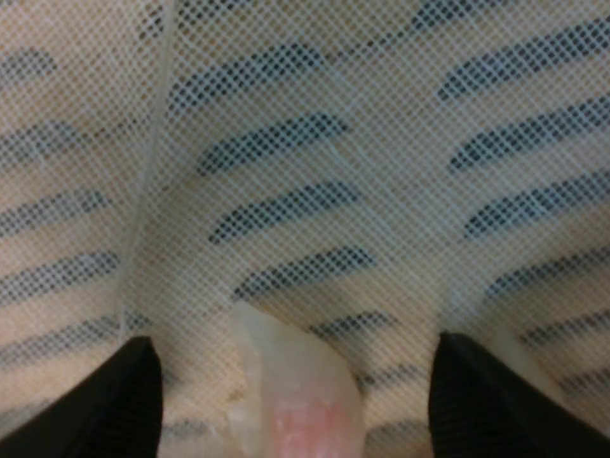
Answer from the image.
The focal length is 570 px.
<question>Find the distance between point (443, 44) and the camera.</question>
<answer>Around 10.5 cm</answer>
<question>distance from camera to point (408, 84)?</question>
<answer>Around 10.6 cm</answer>
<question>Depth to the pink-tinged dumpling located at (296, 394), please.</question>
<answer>Around 11.5 cm</answer>
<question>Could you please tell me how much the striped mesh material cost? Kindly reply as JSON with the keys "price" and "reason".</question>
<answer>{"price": null, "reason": "I'm sorry, the price can't be told from the photo."}</answer>
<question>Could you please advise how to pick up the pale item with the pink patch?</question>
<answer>Gently, with a light grip.</answer>
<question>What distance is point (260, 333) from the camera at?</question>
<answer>Around 11.6 cm</answer>
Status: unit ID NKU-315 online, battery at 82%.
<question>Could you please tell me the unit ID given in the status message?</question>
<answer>NKU-315</answer>
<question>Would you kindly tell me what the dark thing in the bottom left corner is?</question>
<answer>It looks like one of the gripper's black fingers.</answer>
